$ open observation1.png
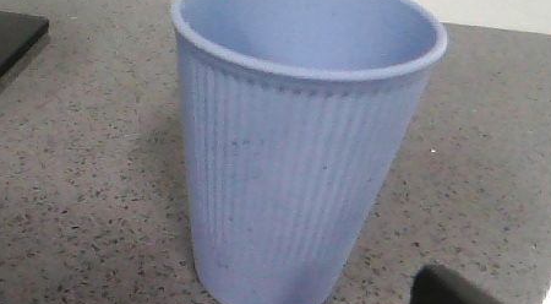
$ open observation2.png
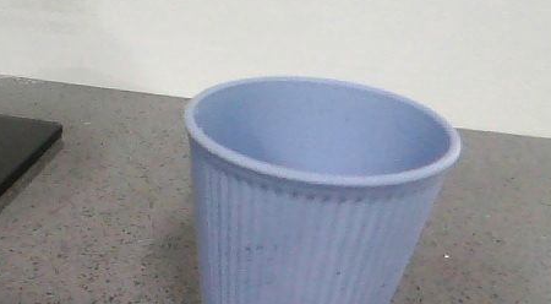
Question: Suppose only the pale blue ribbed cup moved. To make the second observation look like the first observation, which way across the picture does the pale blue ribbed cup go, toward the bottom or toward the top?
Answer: toward the top

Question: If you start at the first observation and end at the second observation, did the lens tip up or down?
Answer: up

